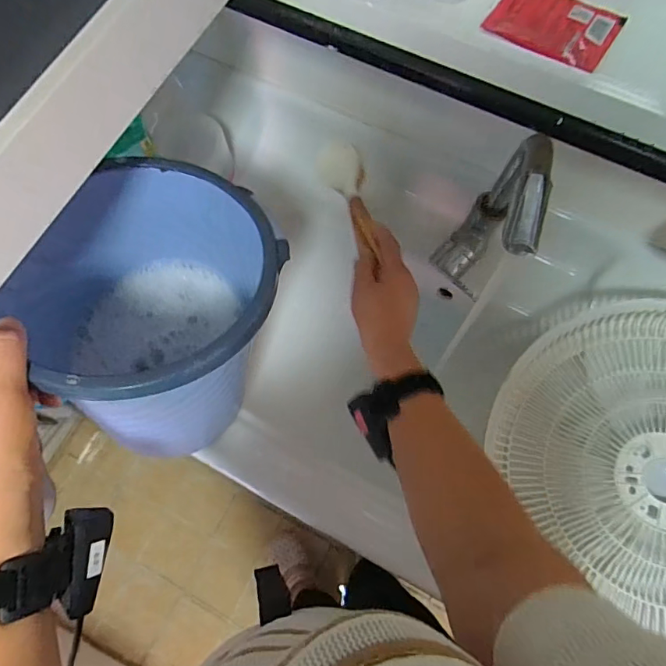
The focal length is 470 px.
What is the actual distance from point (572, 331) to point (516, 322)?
0.270 feet

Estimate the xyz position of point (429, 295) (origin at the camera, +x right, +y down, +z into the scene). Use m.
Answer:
(0.137, -0.054, 0.660)

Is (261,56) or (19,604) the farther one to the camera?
(261,56)

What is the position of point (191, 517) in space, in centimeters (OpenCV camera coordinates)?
(-38.9, 50.6, 127.8)

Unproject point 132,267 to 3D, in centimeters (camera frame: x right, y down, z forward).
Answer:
(-21.7, -7.1, 50.2)

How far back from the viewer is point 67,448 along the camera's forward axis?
1.335 meters

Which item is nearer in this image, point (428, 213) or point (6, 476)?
point (6, 476)

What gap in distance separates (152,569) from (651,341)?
4.191 feet

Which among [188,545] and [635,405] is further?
[188,545]

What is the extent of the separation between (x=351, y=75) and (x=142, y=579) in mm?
1302

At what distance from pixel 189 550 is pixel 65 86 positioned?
125.1 centimetres

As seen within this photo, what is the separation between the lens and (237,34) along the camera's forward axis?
0.555m

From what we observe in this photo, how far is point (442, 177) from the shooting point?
587 mm

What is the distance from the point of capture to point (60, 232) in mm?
423

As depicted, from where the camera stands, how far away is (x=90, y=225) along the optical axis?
44.2 centimetres

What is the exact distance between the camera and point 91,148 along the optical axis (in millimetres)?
297

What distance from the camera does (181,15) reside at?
12.13 inches

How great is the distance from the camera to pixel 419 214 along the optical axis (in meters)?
0.630

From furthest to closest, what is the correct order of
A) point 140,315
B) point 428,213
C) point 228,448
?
point 428,213 > point 228,448 > point 140,315

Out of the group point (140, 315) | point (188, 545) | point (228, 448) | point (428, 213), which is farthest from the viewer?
point (188, 545)

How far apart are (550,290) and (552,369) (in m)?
0.106

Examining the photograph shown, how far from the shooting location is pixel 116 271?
49.2 centimetres

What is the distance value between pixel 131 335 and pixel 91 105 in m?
0.264
